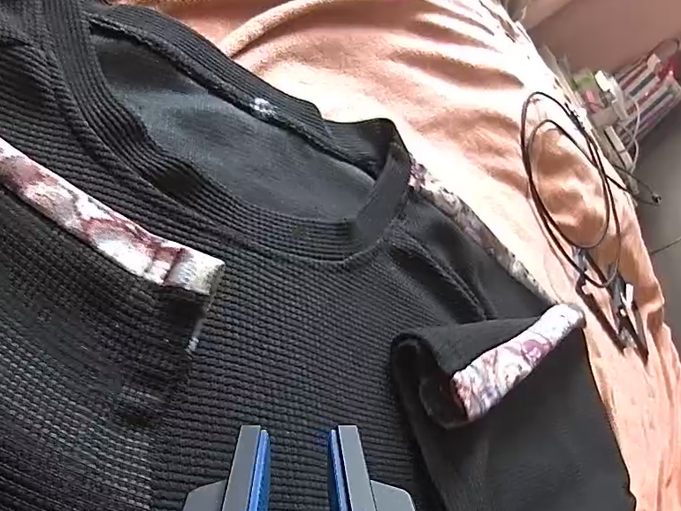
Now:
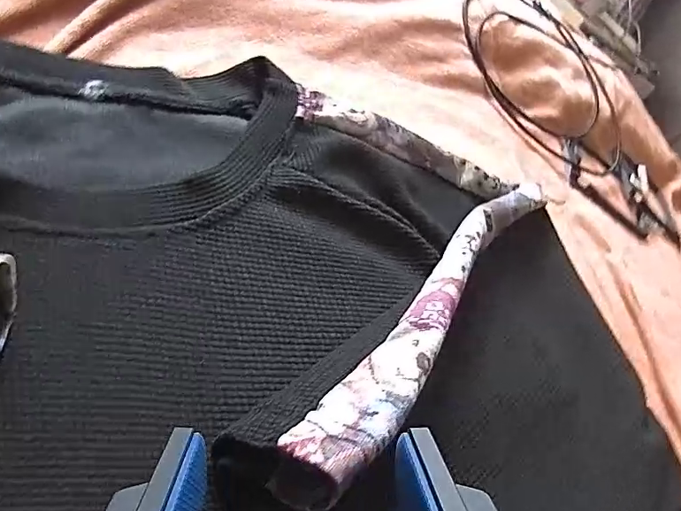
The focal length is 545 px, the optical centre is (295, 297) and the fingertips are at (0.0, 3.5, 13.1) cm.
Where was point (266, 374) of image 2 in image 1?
[379, 416]
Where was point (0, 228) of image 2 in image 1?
[190, 223]
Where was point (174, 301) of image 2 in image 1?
[322, 332]
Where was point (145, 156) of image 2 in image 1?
[300, 187]
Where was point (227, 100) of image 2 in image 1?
[357, 152]
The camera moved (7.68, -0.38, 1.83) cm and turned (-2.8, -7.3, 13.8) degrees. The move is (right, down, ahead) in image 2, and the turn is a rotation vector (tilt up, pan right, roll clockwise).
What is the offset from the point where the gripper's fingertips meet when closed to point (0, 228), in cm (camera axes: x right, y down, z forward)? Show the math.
Match in image 1: (190, 223)
Lens distortion: too large to triangulate
Depth by eye ~ 15.5 cm
Right of the camera ~ -9.4 cm
Down from the camera ~ -2.2 cm
Offset = (right, down, depth) - fingertips = (-9.4, -2.2, 15.5) - (0.0, 3.5, 13.1) = (-9.4, -5.7, 2.4) cm
Would the fingertips close on that exact spot? no
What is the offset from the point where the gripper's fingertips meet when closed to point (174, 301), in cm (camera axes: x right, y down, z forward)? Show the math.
Match in image 1: (322, 332)
Lens distortion: small
Corrected for the turn = (322, 332) rotated by (2.8, 7.3, -13.8) degrees = (396, 290)
Shift in x = 396 - 174 = 222 px
Pixels from centre = 396 - 295 = 101 px
Depth = (focal length * move right - pixels from centre * move ahead) / shift = (545 * 7.68 - 101 * 1.83) / 222 = (4185.6 - 184.83) / 222 = 4000.77 / 222 = 18.0 cm
Right of the camera = (x - centre x) * depth / focal length = (174 - 295) * 18.0 / 545 = -4.0 cm
Down from the camera = (y - centre y) * depth / focal length = (301 - 297) * 18.0 / 545 = 0.1 cm
Offset = (right, down, depth) - fingertips = (-4.0, 0.1, 18.0) - (0.0, 3.5, 13.1) = (-4.0, -3.4, 4.9) cm
Would the fingertips close on that exact spot? no
